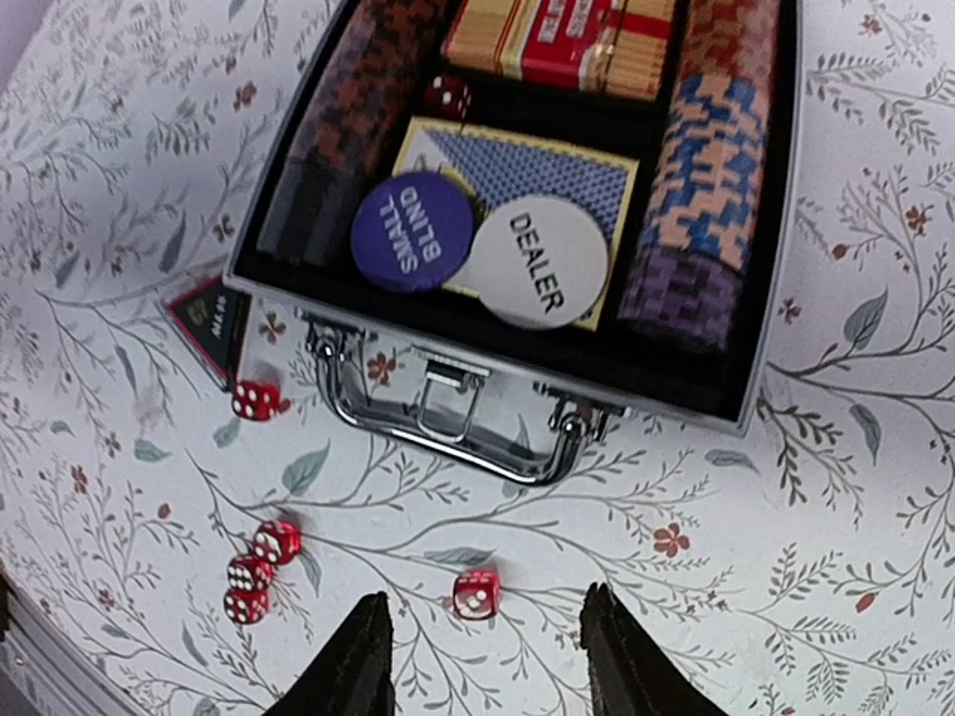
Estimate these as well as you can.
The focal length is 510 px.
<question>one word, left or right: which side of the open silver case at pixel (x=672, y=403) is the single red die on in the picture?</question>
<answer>Left</answer>
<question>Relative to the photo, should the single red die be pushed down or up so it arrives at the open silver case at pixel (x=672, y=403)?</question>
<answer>Up</answer>
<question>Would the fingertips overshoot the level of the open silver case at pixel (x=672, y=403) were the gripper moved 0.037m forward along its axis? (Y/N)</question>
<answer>N</answer>
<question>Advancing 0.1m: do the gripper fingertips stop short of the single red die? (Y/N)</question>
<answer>N</answer>
